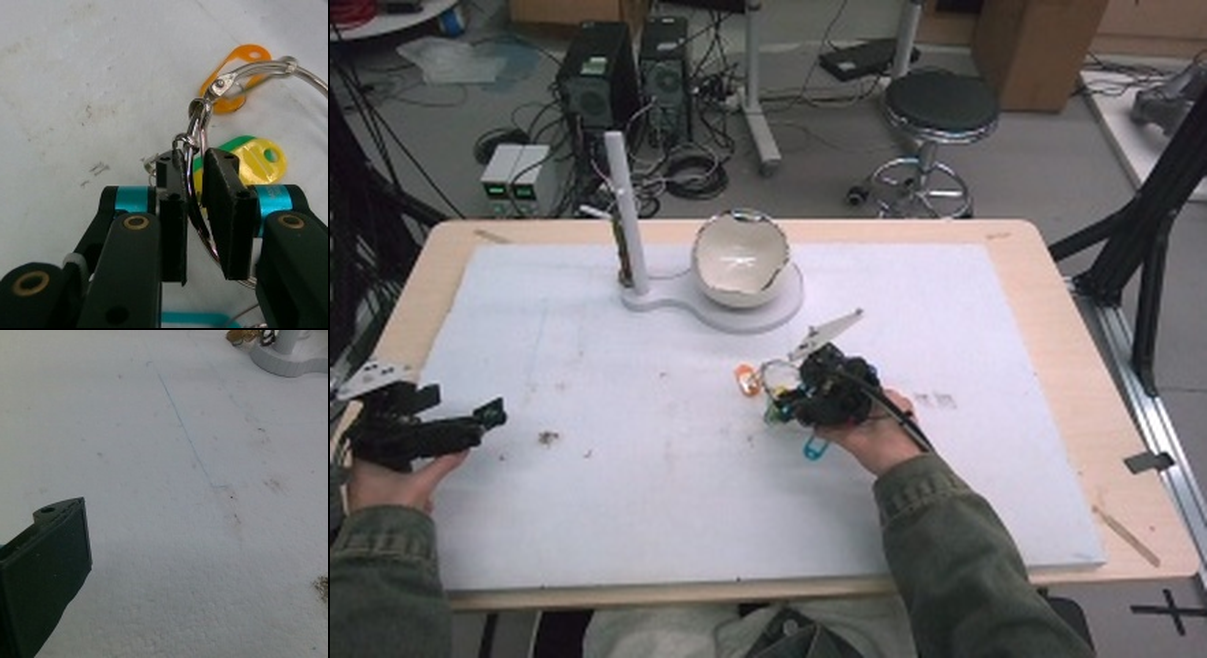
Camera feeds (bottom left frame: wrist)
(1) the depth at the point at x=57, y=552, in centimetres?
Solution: About 7.9 centimetres.
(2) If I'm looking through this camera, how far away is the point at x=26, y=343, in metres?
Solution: Roughly 0.264 metres.
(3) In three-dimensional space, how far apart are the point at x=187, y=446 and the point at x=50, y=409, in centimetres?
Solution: roughly 9.9 centimetres
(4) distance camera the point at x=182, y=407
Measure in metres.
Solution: Somewhere near 0.234 metres.
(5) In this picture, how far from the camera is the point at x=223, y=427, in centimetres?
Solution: Depth: 22.3 centimetres.
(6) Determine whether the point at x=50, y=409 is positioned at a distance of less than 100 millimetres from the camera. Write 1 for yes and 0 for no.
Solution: 0
